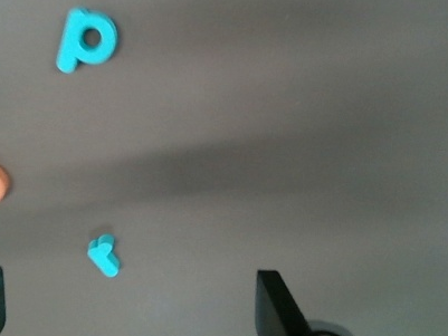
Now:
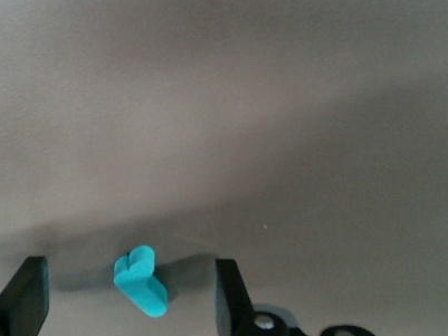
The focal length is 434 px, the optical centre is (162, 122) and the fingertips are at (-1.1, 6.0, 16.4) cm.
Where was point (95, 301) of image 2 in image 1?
[75, 264]
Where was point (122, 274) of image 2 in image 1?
[92, 250]
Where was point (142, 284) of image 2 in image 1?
[104, 257]
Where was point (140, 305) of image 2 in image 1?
[102, 269]
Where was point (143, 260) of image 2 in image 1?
[106, 243]
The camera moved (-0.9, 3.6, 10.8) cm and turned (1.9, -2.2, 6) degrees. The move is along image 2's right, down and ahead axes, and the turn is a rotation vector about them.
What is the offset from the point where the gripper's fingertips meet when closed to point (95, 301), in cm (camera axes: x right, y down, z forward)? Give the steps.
Match in image 1: (75, 264)
Lens distortion: small
Without the rotation = (75, 264) rotated by (-1.9, 2.2, -6) degrees = (107, 287)
Disparity in y = 287 - 301 = -14 px
Pixels from centre = 287 - 122 = 165 px
Depth = (focal length * move down - pixels from centre * move ahead) / disparity = (434 * 3.6 - 165 * 10.8) / (-14) = (1562.4 - 1782) / (-14) = -219.6 / (-14) = 15.7 cm
Right of the camera = (x - centre x) * depth / focal length = (95 - 162) * 15.7 / 434 = -2.4 cm
Down from the camera = (y - centre y) * depth / focal length = (301 - 122) * 15.7 / 434 = 6.5 cm
Offset = (right, down, depth) - fingertips = (-2.4, 6.5, 15.7) - (-1.1, 6.0, 16.4) = (-1.3, 0.5, -0.7) cm
Between the fingers? yes
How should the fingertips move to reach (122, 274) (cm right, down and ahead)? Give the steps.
Match in image 1: (92, 250)
Lens distortion: small
Without the rotation = (92, 250) rotated by (-1.9, 2.2, -6) degrees = (123, 271)
Disparity in y = 271 - 274 = -3 px, too small to triangulate
Depth by eye: about 15.1 cm
Right of the camera = (x - centre x) * depth / focal length = (122 - 162) * 15.1 / 434 = -1.4 cm
Down from the camera = (y - centre y) * depth / focal length = (274 - 122) * 15.1 / 434 = 5.3 cm
Offset = (right, down, depth) - fingertips = (-1.4, 5.3, 15.1) - (-1.1, 6.0, 16.4) = (-0.3, -0.7, -1.3) cm
Between the fingers? yes
